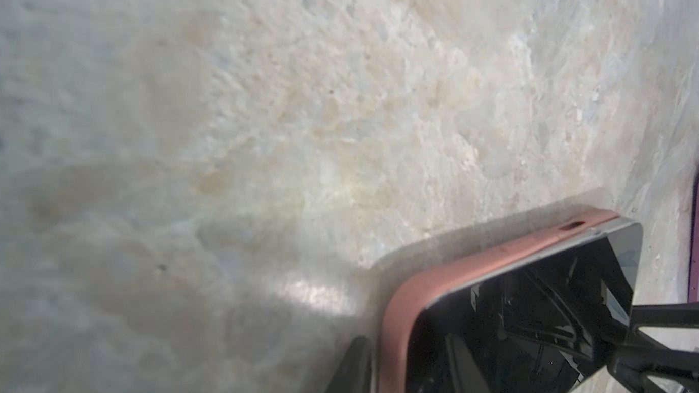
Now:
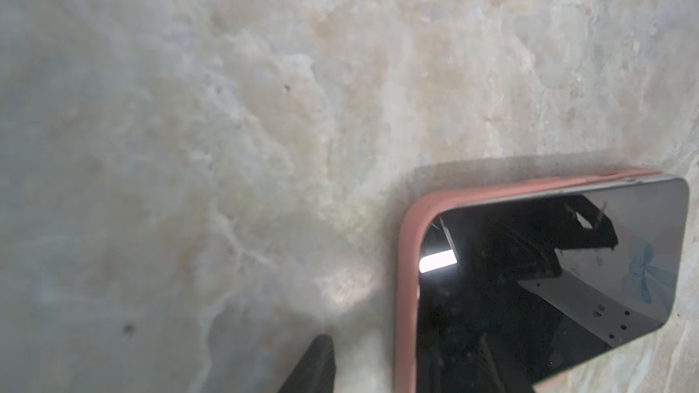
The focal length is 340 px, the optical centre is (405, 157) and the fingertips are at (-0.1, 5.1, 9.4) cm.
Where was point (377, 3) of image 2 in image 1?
[287, 135]
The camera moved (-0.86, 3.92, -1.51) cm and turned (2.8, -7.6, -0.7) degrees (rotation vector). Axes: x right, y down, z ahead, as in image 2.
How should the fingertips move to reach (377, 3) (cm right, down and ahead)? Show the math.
Same point in image 1: (287, 135)
Lens distortion: small
With the camera's turn undone = (287, 135) rotated by (-2.8, 7.6, 0.7) degrees = (336, 151)
Disparity in y = 151 − 3 = 148 px
Pixels from centre = 151 − 157 = -6 px
Depth = (focal length × move down − pixels from centre × move ahead) / disparity = (340 × 3.92 − (-6) × (-1.51)) / 148 = (1332.8 − 9.06) / 148 = 1323.74 / 148 = 8.9 cm
Right of the camera ≈ -0.7 cm
Down from the camera ≈ -3.8 cm
From the fingertips = (right, down, depth) − fingertips = (-0.7, -3.8, 8.9) − (-0.1, 5.1, 9.4) = (-0.6, -8.9, -0.5) cm
Between the fingers? no
